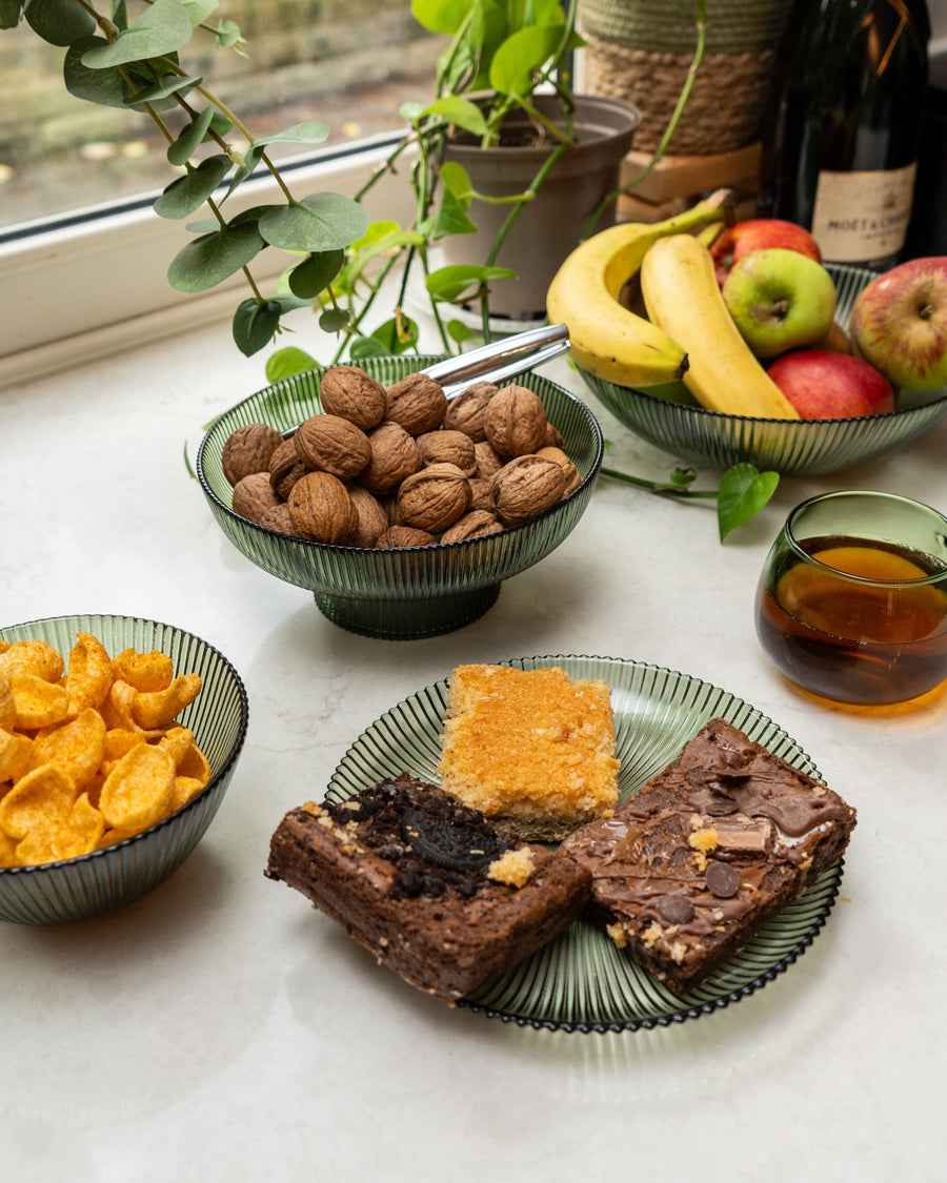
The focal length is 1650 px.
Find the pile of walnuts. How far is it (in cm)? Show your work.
Position in the image: (403, 465)
Endpoints: (225, 472), (562, 454)
Apparent size = √((562 - 225)² + (472 - 454)²) = 337 px
Physical size ≈ 16.1 cm
Distance from the camera = focal length × physical size / apparent size = 1650 × 16.1 / 337 = 78.8 cm
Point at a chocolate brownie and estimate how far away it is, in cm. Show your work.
Position in the image: (426, 883)
Endpoints: (275, 834), (566, 926)
Apparent size = √((566 - 275)² + (926 - 834)²) = 305 px
Physical size ≈ 11.7 cm
Distance from the camera = focal length × physical size / apparent size = 1650 × 11.7 / 305 = 63.3 cm
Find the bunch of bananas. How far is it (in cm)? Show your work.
Position in the image: (669, 318)
Endpoints: (579, 246), (797, 416)
Apparent size = √((797 - 579)² + (416 - 246)²) = 276 px
Physical size ≈ 15.2 cm
Distance from the camera = focal length × physical size / apparent size = 1650 × 15.2 / 276 = 90.9 cm
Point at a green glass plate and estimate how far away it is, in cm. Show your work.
Position in the image: (585, 952)
Endpoints: (446, 681), (738, 1001)
Apparent size = √((738 - 446)² + (1001 - 681)²) = 433 px
Physical size ≈ 17.0 cm
Distance from the camera = focal length × physical size / apparent size = 1650 × 17.0 / 433 = 64.8 cm
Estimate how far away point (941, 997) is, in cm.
63.9
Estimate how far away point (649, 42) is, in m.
1.096
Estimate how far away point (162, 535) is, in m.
0.896
